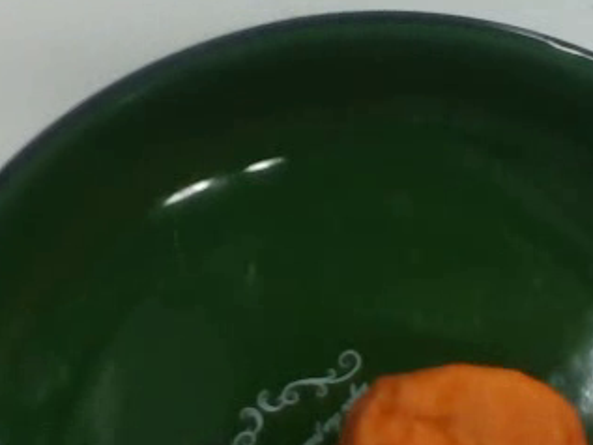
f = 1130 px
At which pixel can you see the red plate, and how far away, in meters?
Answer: not in frame
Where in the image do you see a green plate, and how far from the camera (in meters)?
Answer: (313, 225), 0.283 meters
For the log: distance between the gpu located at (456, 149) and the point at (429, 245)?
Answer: not in this picture
